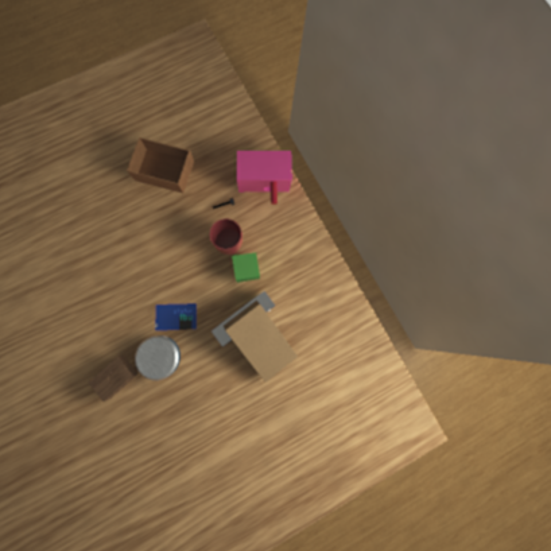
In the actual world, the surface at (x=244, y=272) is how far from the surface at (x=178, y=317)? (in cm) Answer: 17
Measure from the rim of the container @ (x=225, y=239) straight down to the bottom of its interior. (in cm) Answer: 7
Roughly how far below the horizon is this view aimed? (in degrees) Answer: 82
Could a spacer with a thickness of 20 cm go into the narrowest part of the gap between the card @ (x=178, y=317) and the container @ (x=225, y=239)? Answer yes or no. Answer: no
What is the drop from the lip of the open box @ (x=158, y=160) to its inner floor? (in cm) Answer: 6
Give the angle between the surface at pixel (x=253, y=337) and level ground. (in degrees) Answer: 26
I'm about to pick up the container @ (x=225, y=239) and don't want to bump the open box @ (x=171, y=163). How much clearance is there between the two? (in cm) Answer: 12
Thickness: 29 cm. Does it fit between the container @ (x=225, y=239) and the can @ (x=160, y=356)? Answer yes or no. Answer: no
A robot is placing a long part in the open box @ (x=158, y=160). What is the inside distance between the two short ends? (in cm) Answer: 11
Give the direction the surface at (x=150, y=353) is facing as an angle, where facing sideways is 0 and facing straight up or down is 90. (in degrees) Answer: 90
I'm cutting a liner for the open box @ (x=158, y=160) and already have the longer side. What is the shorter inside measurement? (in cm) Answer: 8
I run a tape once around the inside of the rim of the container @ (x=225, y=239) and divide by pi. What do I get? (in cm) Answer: 6
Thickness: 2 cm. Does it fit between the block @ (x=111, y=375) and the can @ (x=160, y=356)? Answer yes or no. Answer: no
